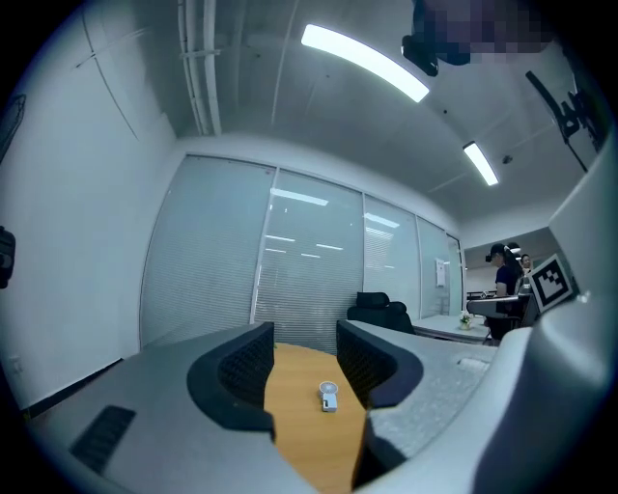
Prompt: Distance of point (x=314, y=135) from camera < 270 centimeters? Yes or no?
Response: yes

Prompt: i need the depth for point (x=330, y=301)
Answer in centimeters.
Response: ~137.1 centimeters

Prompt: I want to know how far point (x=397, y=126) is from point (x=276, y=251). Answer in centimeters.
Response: ~262.6 centimeters

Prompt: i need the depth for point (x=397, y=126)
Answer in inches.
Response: ~67.3 inches

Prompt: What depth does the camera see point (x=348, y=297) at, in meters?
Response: ~1.435 meters

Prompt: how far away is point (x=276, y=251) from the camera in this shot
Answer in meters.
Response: ~1.323 meters

